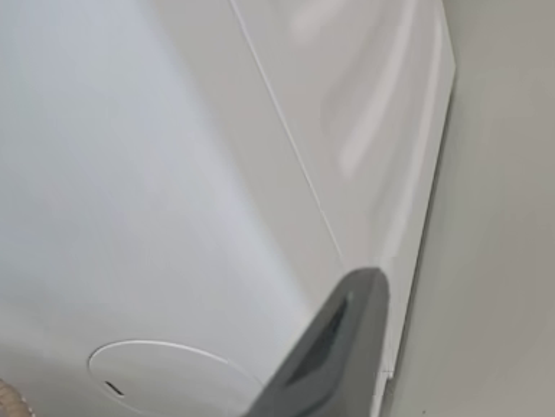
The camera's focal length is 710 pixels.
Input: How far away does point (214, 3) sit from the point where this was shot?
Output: around 29.4 centimetres
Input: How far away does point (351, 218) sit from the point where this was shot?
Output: around 42.7 centimetres
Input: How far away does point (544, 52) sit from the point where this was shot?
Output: around 72.2 centimetres
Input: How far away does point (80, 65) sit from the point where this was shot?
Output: around 29.4 centimetres
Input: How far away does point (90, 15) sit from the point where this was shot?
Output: around 27.3 centimetres
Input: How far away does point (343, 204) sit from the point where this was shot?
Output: around 41.4 centimetres
